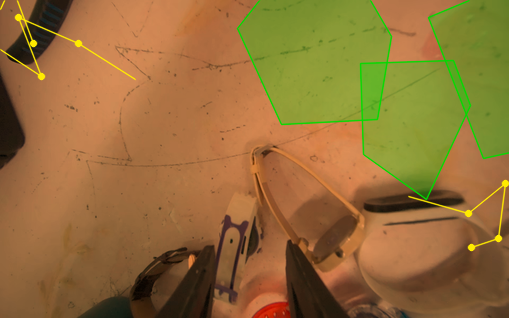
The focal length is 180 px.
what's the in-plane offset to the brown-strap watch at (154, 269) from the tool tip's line left: 76 mm / down: 51 mm
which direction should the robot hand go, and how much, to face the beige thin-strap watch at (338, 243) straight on right: 46 mm / up: 7 mm
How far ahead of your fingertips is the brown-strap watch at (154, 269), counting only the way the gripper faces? about 25 mm
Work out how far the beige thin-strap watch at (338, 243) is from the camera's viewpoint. about 94 mm
